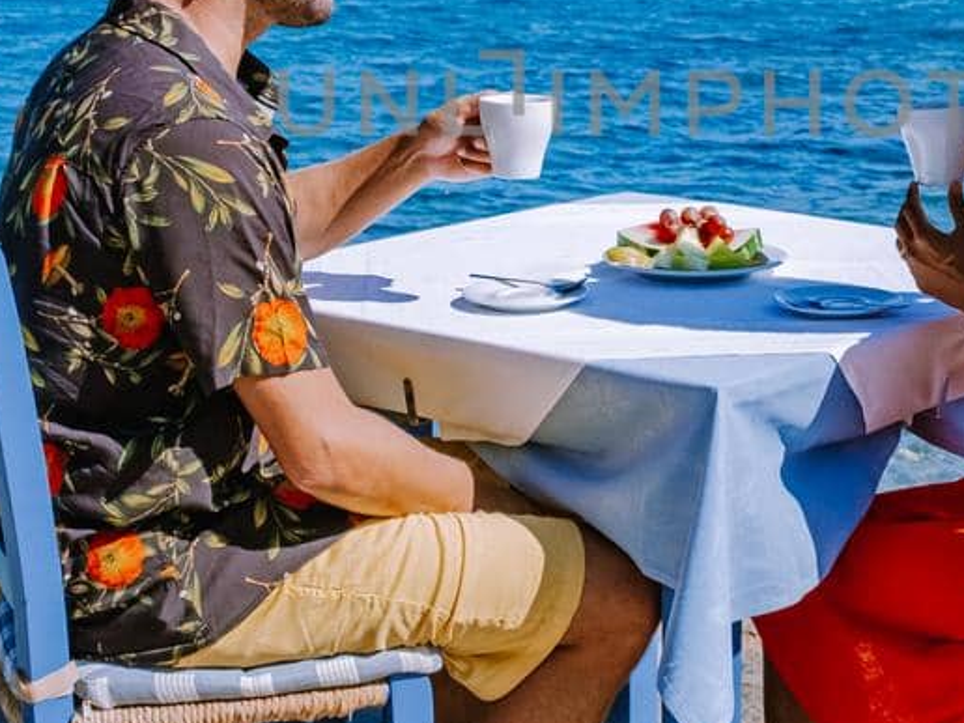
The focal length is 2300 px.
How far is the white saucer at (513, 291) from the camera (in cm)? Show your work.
Endpoints: (457, 294), (583, 293)
True size ≈ 17.8 cm
Size in the image = sqrt((583 - 457)^2 + (294 - 293)^2) = 126 px
Distance = focal length * true size / size in the image = 2300 * 17.8 / 126 = 324.9 cm
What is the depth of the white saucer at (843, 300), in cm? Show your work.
Endpoints: (774, 297), (911, 307)
True size ≈ 19.4 cm
Size in the image = sqrt((911 - 774)^2 + (307 - 297)^2) = 137 px
Distance = focal length * true size / size in the image = 2300 * 19.4 / 137 = 325.7 cm
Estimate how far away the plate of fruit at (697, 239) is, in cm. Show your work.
Endpoints: (604, 250), (771, 250)
True size ≈ 25.3 cm
Size in the image = 771 - 604 = 167 px
Distance = focal length * true size / size in the image = 2300 * 25.3 / 167 = 348.4 cm
